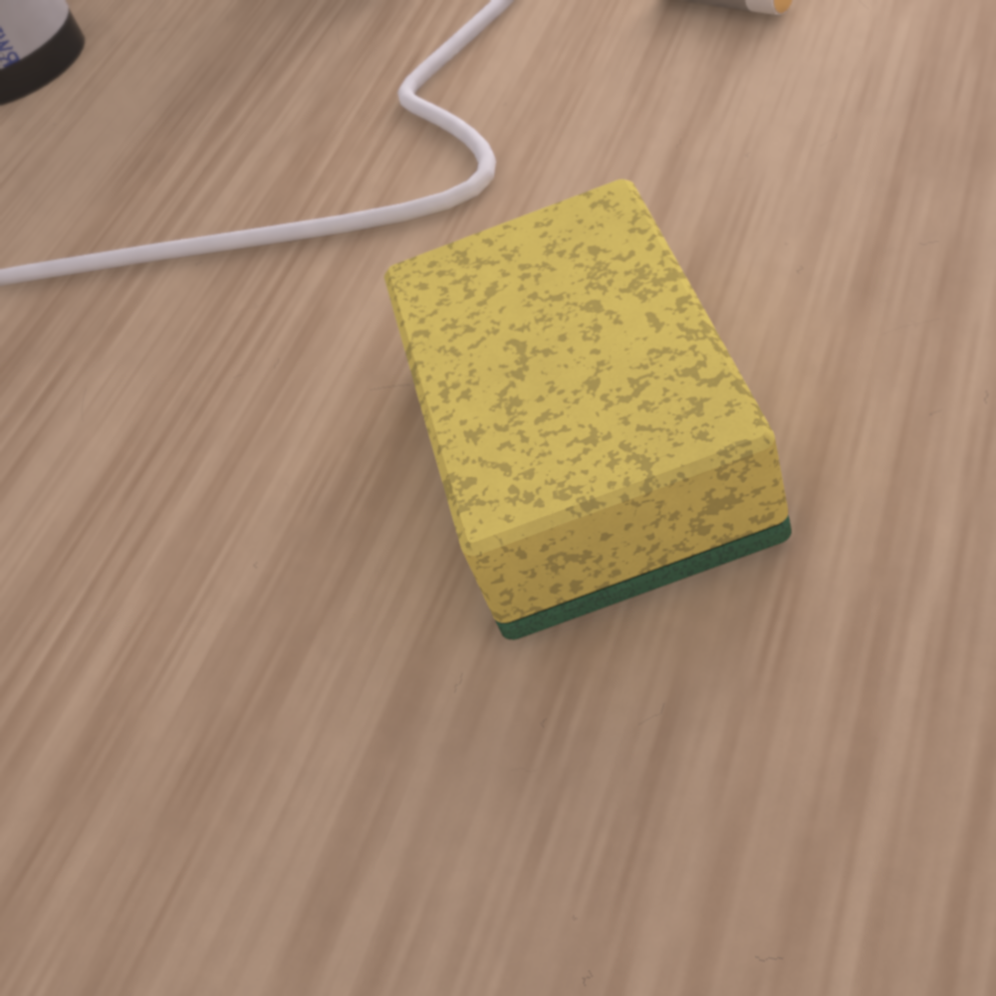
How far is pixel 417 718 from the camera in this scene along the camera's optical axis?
0.993ft

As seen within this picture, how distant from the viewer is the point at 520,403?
12.20 inches

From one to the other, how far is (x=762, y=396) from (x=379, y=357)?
0.114 metres

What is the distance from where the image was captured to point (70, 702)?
0.335m

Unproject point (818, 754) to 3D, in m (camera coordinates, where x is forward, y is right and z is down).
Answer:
(0.270, 0.064, 0.051)

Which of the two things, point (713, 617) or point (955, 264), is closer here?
point (713, 617)

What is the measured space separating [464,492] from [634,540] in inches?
1.52

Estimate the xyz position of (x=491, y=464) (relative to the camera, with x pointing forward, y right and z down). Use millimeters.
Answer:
(299, -1, -7)

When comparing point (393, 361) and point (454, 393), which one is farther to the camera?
point (393, 361)

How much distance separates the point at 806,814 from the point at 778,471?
73mm

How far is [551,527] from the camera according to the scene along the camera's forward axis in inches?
11.22

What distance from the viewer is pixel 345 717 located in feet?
1.012

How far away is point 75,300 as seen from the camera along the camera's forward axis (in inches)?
17.88

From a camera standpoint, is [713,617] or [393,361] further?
[393,361]

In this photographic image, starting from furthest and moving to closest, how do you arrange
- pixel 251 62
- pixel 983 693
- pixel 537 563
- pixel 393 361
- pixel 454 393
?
pixel 251 62 → pixel 393 361 → pixel 454 393 → pixel 537 563 → pixel 983 693

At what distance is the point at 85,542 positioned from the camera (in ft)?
1.222

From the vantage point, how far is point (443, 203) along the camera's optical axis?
0.425 m

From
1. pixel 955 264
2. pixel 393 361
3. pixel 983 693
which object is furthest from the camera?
pixel 393 361

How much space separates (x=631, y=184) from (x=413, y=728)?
154 millimetres

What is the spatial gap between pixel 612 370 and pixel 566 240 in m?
0.052

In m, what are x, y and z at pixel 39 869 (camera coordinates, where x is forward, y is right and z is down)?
(0.304, -0.103, 0.084)

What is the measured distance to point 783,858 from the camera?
258 millimetres

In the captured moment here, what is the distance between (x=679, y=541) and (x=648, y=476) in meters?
0.021
